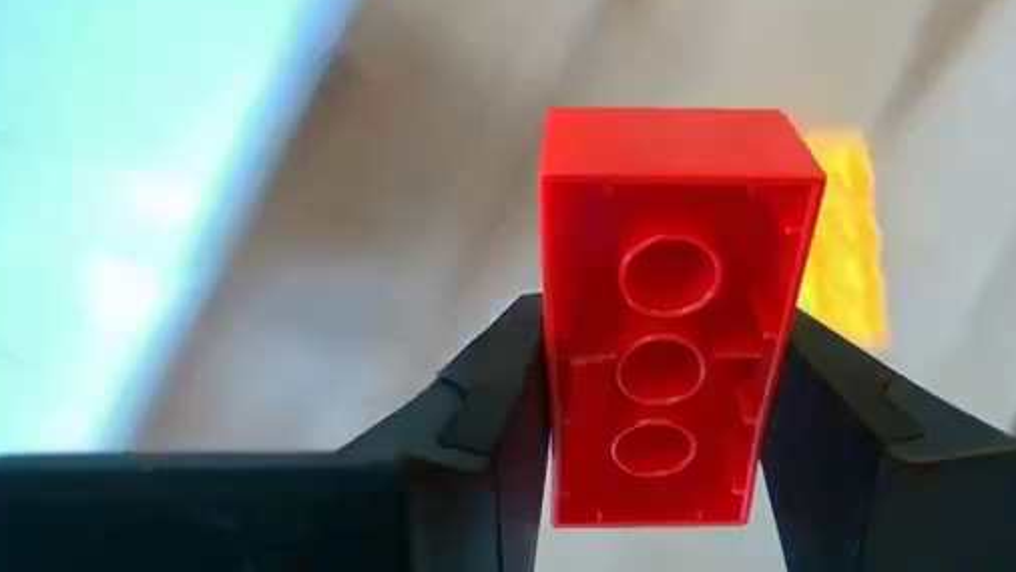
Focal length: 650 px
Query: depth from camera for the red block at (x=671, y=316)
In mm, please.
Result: 81 mm
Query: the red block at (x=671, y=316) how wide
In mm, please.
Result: 32 mm
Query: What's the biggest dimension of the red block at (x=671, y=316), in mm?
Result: 65 mm
